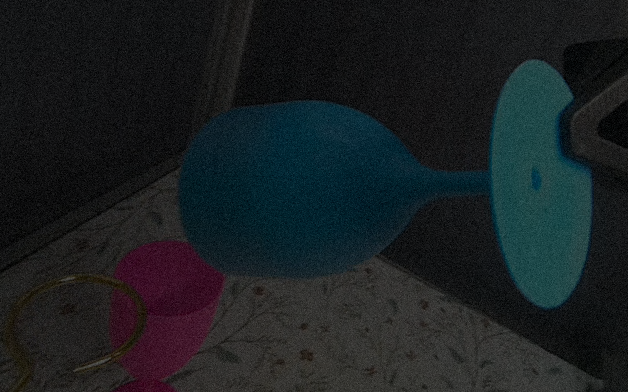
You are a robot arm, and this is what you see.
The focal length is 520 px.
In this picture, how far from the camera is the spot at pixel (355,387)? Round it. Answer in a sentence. The range from the camera to the spot at pixel (355,387) is 25 inches.
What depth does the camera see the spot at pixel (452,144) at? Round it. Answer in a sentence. From the lens, the spot at pixel (452,144) is about 30 inches away.
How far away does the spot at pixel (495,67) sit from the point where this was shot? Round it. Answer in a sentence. The scene depth at the spot at pixel (495,67) is 27 inches.
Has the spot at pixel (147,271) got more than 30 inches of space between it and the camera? no
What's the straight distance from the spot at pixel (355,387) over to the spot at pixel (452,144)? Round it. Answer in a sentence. The direct distance between the spot at pixel (355,387) and the spot at pixel (452,144) works out to 13 inches.
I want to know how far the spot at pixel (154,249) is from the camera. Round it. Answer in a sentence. The estimated depth of the spot at pixel (154,249) from the camera is 20 inches.
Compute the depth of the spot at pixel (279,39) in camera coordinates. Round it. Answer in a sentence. The spot at pixel (279,39) sits 32 inches from the camera.
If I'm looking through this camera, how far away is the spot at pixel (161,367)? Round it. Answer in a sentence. The scene depth at the spot at pixel (161,367) is 19 inches.
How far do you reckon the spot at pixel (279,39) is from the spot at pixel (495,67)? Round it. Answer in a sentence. The distance of the spot at pixel (279,39) from the spot at pixel (495,67) is about 14 inches.
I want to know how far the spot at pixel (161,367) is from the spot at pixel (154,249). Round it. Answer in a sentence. Going straight from the spot at pixel (161,367) to the spot at pixel (154,249) covers 4 inches.
